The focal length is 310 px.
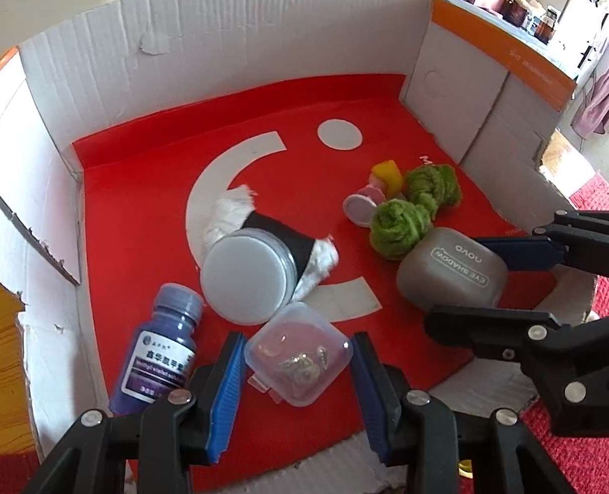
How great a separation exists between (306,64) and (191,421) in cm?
21.6

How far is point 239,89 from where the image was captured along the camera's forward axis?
7.26 inches

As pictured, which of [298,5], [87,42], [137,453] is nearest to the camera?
[137,453]

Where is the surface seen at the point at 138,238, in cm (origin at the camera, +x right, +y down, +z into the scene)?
(-9.0, -0.6, 15.0)

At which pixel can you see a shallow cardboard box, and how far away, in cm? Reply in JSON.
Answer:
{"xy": [248, 41], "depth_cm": 15.9}

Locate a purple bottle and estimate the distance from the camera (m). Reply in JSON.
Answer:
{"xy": [158, 346], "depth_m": 0.097}

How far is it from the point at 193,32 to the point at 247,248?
13.5cm

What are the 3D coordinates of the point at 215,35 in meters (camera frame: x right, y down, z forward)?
(-0.053, -0.128, 0.147)

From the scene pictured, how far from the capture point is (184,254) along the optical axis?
0.488ft

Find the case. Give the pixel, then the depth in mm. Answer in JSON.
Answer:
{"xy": [450, 273], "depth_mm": 124}

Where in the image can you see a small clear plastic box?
(300,361)

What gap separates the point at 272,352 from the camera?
10.7 centimetres

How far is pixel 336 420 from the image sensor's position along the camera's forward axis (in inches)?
4.38

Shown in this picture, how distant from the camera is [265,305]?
0.120 m

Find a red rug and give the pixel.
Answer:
(573,456)

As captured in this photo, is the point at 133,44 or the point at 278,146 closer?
the point at 133,44

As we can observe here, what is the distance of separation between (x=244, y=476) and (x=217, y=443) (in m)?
0.048

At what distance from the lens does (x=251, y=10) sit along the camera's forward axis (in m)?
0.143

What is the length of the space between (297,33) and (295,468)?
0.782 ft

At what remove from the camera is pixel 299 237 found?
0.137 m

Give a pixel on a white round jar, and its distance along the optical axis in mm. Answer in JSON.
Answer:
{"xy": [248, 278], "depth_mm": 120}

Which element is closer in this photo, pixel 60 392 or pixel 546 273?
pixel 60 392

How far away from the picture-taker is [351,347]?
0.372ft
